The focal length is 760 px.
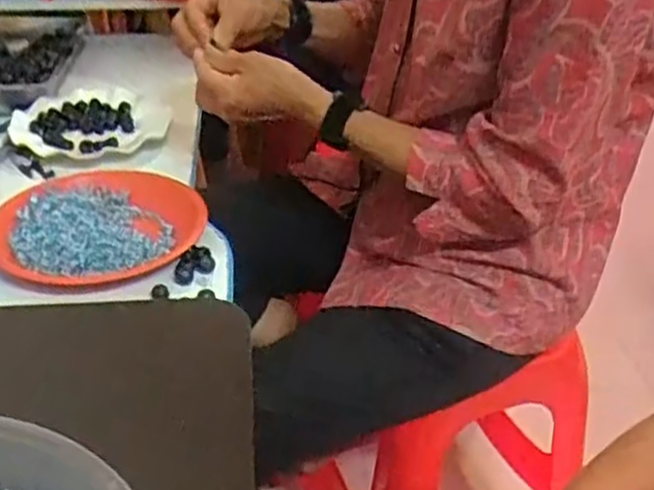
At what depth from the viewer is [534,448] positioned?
1.15m

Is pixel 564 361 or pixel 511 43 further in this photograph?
pixel 564 361

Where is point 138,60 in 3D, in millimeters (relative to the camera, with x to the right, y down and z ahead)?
(-308, -301, 1242)

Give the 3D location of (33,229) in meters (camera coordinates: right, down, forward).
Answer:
(-0.269, -0.015, 0.693)

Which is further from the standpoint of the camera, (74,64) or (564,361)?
(74,64)

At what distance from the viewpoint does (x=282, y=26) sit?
882 mm

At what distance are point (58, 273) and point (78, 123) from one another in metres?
0.35

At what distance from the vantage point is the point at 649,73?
0.68 metres

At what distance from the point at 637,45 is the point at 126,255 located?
46.0 cm

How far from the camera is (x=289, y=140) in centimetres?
87.8

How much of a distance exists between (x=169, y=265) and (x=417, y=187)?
0.794 feet

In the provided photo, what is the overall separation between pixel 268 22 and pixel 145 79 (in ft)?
1.29

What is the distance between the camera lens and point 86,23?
4.189ft

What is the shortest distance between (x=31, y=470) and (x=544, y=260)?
55.1 centimetres

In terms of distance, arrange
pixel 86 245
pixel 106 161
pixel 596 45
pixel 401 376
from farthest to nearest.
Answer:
1. pixel 106 161
2. pixel 401 376
3. pixel 86 245
4. pixel 596 45

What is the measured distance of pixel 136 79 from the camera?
1174 millimetres

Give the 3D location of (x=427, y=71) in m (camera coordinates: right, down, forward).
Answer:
(0.096, -0.166, 0.727)

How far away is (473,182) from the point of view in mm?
690

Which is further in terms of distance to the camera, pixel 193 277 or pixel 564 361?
pixel 564 361

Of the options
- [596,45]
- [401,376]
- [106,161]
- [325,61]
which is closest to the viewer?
[596,45]

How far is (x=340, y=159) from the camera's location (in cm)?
85.2

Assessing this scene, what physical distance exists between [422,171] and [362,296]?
0.16 meters

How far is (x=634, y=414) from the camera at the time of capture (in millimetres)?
1757
